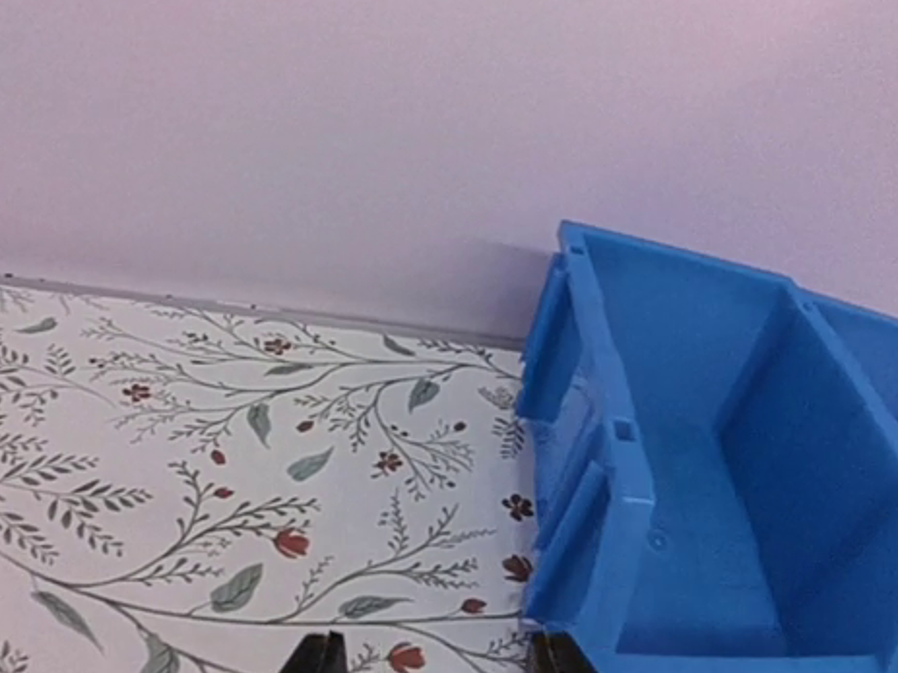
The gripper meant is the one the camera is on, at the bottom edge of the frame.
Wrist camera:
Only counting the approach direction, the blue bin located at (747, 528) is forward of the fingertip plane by 189 millimeters.
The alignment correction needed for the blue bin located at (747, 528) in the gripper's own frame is 175 millimeters to the right and 158 millimeters down.
